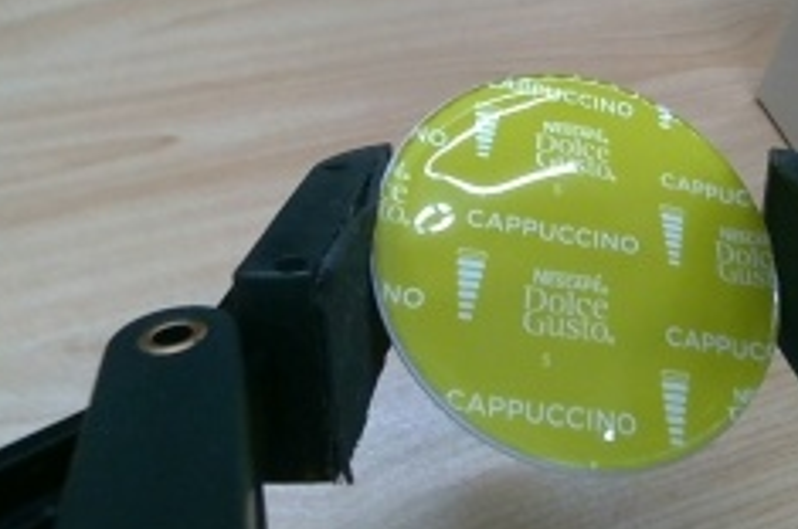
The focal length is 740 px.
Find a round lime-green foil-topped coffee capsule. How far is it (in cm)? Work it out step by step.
Pixel: (578, 272)
Endpoints: (375, 272), (772, 272)
Span in pixels = 772 - 375 = 397 px
Physical span ≈ 4.5 cm
Depth = focal length · physical span / span in pixels = 740 · 4.5 / 397 = 8.4 cm
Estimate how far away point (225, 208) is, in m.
0.190
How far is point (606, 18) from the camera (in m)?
0.251
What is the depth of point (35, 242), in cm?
18.0
